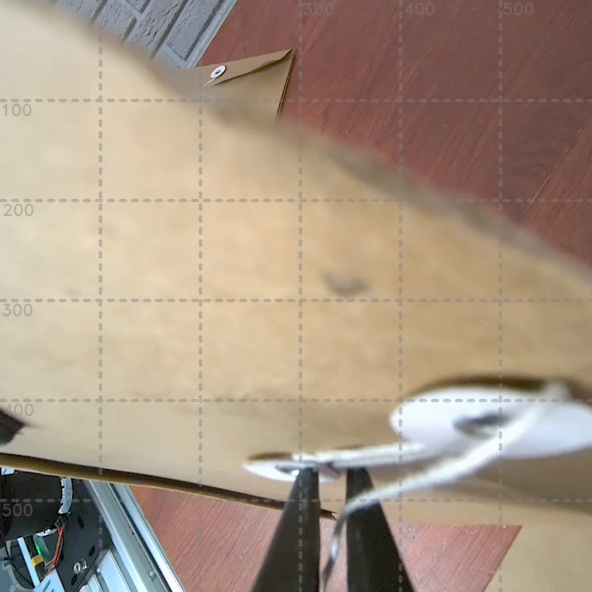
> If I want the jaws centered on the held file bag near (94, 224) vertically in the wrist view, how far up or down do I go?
Roughly 75 mm up.
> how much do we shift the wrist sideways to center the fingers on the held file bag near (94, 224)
That's 21 mm left.
